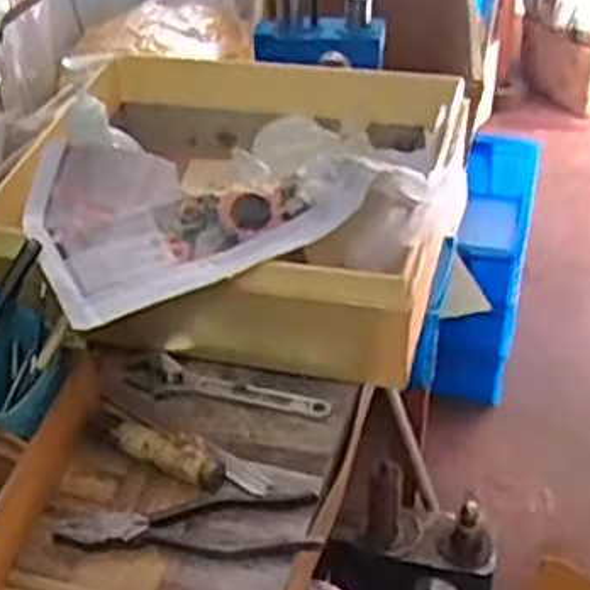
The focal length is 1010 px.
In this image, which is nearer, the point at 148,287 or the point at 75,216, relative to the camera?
the point at 148,287

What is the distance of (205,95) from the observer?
898 millimetres

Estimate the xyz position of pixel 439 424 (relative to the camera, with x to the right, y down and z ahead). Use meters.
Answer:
(0.234, 0.212, 1.671)

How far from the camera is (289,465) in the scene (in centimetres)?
64.1

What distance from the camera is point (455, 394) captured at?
5.582ft

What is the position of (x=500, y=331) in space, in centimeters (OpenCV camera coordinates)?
(32.1, 5.8, 162.9)

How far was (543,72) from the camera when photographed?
2421 mm

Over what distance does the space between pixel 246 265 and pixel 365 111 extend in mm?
286

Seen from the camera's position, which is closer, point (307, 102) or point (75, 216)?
point (75, 216)

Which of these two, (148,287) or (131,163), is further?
(131,163)

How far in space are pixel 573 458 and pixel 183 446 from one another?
1.237 metres

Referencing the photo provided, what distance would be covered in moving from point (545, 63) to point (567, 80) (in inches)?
2.54

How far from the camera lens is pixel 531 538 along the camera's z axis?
5.076 ft

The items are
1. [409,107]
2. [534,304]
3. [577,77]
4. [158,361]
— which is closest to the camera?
[158,361]

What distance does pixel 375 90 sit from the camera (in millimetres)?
854

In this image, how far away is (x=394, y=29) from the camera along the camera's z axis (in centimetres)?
148.3

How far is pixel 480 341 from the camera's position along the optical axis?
1.639 metres

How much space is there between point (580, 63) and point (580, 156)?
1.074ft

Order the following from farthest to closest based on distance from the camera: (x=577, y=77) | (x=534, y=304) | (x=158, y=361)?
(x=577, y=77)
(x=534, y=304)
(x=158, y=361)

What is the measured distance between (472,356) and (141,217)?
42.70 inches

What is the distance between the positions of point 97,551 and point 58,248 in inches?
7.54

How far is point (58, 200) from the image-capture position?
2.269ft

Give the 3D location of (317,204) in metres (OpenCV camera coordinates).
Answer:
(0.014, -0.058, 0.656)
